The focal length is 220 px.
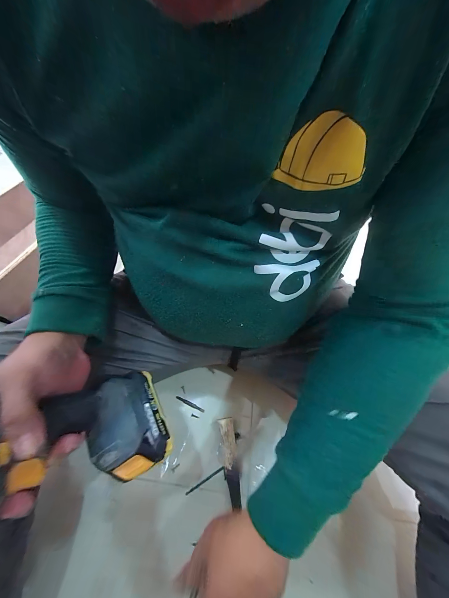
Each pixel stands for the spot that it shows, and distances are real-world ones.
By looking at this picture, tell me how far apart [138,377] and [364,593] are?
0.465 meters

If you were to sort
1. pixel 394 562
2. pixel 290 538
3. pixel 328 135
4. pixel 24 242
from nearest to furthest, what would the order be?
pixel 328 135, pixel 290 538, pixel 394 562, pixel 24 242

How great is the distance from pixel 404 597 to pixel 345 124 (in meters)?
0.583

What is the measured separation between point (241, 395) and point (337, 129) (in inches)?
17.19

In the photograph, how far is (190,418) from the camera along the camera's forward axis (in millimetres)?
438

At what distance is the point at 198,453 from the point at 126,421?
0.710 ft

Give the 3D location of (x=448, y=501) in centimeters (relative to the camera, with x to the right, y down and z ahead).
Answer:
(21.3, 19.3, 21.3)

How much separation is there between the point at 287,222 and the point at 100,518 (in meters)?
0.525

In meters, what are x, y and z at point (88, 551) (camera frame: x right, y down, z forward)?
(-0.206, 0.383, 0.339)

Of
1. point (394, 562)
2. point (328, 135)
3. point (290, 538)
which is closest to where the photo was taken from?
point (328, 135)

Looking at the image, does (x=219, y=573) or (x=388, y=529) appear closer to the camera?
(x=219, y=573)

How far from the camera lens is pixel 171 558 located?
1.063 ft

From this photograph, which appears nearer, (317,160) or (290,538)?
(317,160)

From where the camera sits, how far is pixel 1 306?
0.476m

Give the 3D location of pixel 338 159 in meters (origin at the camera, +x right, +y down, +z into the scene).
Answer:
(0.075, -0.092, 0.148)

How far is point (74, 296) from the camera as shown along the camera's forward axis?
11.24 inches

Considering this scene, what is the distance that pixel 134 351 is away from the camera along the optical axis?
0.331 metres

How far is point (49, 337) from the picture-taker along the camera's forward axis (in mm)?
231

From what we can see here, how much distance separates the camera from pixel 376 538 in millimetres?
361

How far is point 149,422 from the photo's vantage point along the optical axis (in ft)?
0.890

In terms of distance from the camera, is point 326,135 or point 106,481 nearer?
point 326,135

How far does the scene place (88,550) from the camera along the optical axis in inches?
13.38

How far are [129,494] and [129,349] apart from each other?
27.3 centimetres
